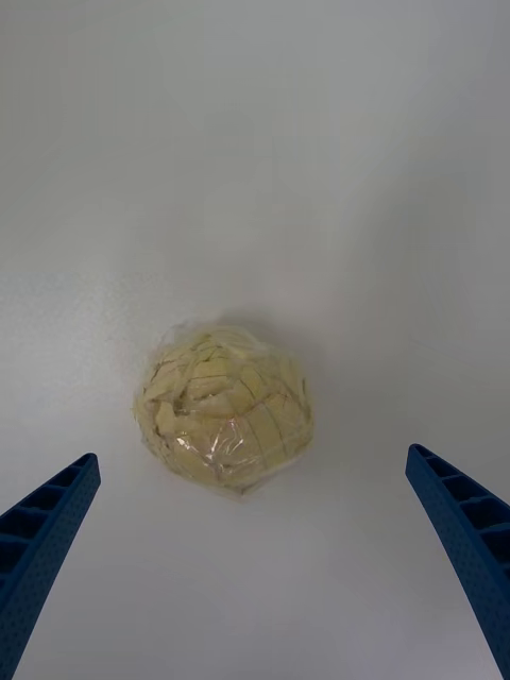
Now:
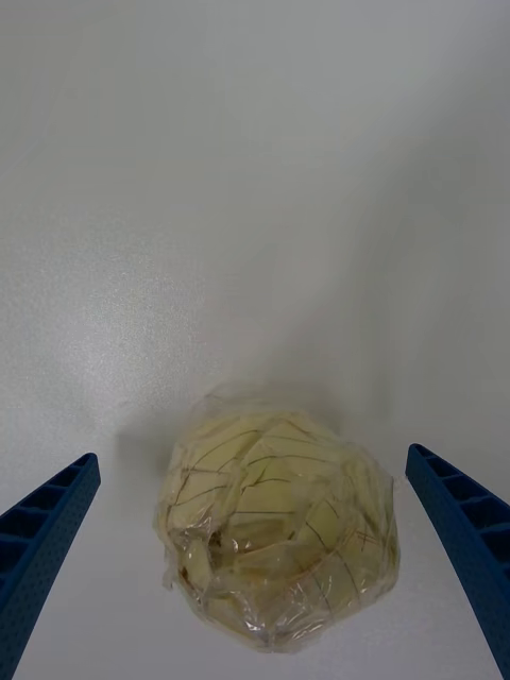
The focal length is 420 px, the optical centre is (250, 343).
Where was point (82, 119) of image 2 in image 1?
[74, 119]
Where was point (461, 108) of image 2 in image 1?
[356, 113]
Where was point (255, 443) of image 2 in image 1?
[206, 341]
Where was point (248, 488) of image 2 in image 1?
[200, 363]
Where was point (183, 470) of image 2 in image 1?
[155, 366]
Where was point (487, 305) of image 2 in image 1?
[385, 256]
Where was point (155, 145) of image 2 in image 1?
[130, 138]
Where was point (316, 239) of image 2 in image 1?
[253, 208]
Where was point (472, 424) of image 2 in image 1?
[380, 349]
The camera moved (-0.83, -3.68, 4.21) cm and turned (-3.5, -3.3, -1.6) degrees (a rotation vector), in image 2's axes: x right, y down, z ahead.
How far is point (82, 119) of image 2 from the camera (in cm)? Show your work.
Match in image 1: (74, 119)
Lens distortion: small
Corrected for the turn = (74, 119) rotated by (3.5, 3.3, 1.6) degrees = (103, 86)
Shift in y = 86 - 119 = -33 px
Pixels from centre = 86 - 343 = -257 px
Depth = (focal length * move down - pixels from centre * move ahead) / shift = (420 * (-3.68) - (-257) * 4.21) / (-33) = (-1545.6 - (-1081.97)) / (-33) = -463.63 / (-33) = 14.0 cm
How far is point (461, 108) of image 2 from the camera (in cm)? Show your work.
Match in image 1: (356, 113)
Lens distortion: small
Corrected for the turn = (356, 113) rotated by (3.5, 3.3, 1.6) degrees = (394, 78)
Shift in x = 394 - 461 = -67 px
Pixels from centre = 394 - 250 = 144 px
Depth = (focal length * move right - pixels from centre * move ahead) / shift = (420 * (-0.83) - 144 * 4.21) / (-67) = (-348.6 - 606.24) / (-67) = -954.84 / (-67) = 14.3 cm
